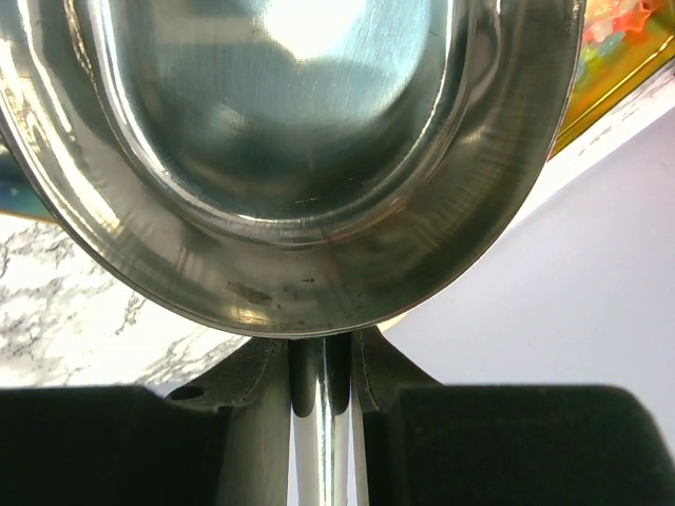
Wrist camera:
Q: How far away does the steel scoop located at (285,158) sit from the point where this was shot?
a) 9.3 inches
b) 6.3 inches
c) 4.2 inches
d) 13.7 inches
A: c
Q: Could you check if point (518,330) is closer to the camera than 20 inches?
a) Yes
b) No
A: b
Q: depth from camera for point (448,17)
a) 2.1 inches
b) 4.1 inches
c) 8.2 inches
d) 16.3 inches
A: b
Q: I'd like the distance from the camera to point (323,63).
a) 2.6 inches
b) 4.1 inches
c) 6.4 inches
A: b
Q: Give the 3D distance separating point (145,121) and the steel scoop located at (285,158).
a) 0.8 inches
b) 1.4 inches
A: b
